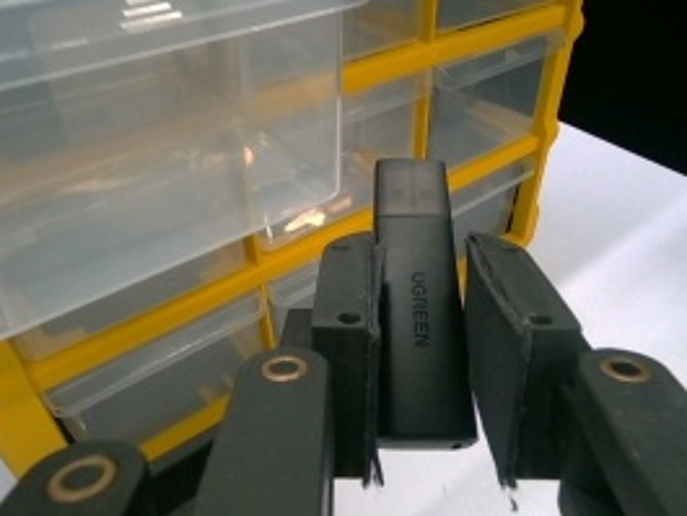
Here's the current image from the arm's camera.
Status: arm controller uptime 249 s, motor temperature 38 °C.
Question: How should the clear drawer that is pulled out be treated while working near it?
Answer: Avoid bumping or pressing down on it, since it sticks out and could tip or crack.

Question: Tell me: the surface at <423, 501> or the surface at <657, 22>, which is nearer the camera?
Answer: Looks like the surface at <423, 501>.

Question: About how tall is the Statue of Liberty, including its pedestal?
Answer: It is about 93 metres tall from the ground to the tip of the torch.

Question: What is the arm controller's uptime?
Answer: The arm controller's uptime is 249 s.

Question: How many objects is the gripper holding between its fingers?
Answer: Just one

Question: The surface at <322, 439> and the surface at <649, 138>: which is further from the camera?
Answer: The more distant is the surface at <649, 138>.

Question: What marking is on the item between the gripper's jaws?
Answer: The word UGREEN

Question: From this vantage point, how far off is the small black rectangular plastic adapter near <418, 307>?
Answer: That's 4.0 inches.

